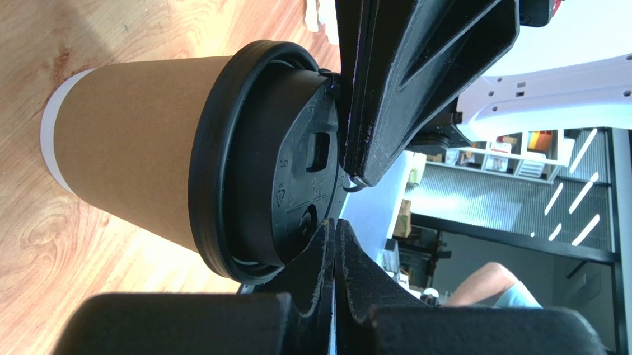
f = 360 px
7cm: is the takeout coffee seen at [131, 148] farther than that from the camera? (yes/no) Yes
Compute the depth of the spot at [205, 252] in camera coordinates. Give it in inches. 4.3in
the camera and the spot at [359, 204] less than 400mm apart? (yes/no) No
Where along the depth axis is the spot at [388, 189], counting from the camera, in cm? 80.0cm
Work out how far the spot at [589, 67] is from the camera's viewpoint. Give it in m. 0.318m
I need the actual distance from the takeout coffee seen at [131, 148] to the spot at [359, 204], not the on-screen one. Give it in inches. 19.6in
